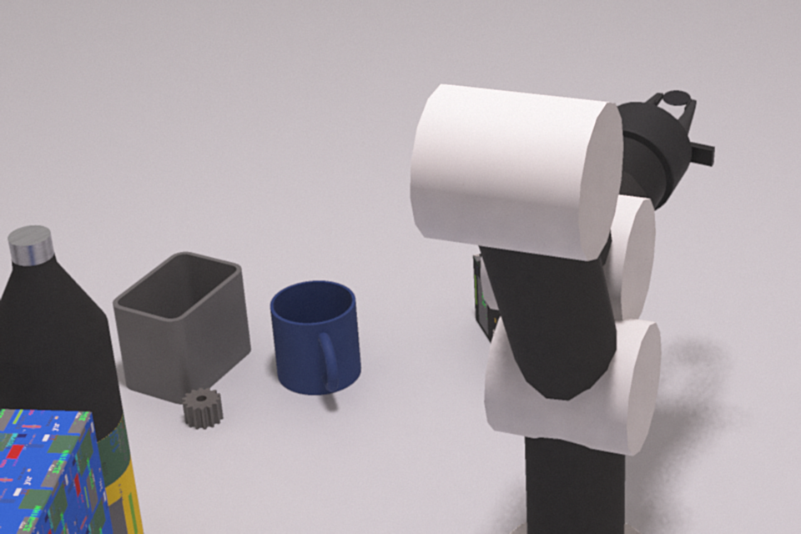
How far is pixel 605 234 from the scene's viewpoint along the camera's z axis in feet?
3.36

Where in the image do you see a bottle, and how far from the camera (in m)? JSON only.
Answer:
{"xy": [64, 360], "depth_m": 1.204}

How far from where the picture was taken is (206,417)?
152.2 centimetres

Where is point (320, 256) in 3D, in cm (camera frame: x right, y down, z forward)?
(-8.3, -1.1, 178.3)

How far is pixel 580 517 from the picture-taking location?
48.23 inches

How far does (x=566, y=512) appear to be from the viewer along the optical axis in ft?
4.02

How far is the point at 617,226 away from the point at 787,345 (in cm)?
47.7

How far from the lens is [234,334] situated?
159.9 centimetres

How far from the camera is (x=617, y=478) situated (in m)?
1.23

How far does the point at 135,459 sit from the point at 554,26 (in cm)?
103.0

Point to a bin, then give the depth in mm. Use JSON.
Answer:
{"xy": [188, 338], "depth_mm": 1534}

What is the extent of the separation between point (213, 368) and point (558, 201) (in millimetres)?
683

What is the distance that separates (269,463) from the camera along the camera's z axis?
4.839 feet

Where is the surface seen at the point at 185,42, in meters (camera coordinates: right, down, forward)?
(-0.290, -0.303, 2.314)

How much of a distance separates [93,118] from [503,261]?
46.48 inches

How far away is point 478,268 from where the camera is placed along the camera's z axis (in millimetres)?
1609

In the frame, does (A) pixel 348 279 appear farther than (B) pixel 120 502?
Yes
